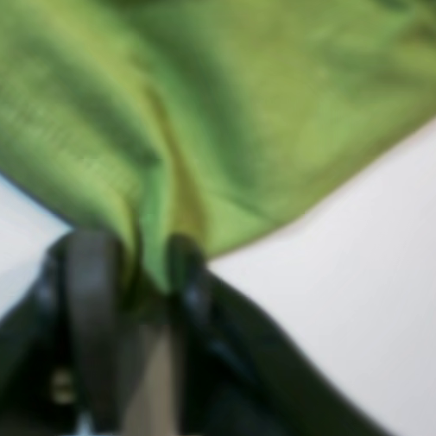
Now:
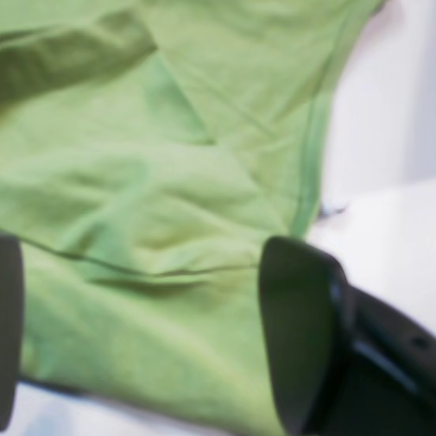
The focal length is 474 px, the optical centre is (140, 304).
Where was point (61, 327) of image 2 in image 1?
out of view
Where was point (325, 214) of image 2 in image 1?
out of view
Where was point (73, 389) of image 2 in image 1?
out of view
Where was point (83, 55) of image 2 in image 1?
out of view
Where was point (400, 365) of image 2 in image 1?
on the gripper
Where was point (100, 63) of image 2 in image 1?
out of view
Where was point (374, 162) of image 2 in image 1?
out of view
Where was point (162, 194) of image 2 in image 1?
out of view
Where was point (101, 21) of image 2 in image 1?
out of view
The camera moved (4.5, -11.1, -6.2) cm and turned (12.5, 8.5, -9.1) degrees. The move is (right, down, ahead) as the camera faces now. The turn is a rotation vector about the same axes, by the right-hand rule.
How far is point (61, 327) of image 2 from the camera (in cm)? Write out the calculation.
Same point in image 1: out of view, so can't triangulate
Estimated depth ≈ 18.5 cm
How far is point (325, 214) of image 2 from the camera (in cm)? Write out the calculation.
Same point in image 1: out of view, so can't triangulate
Estimated depth ≈ 21.9 cm
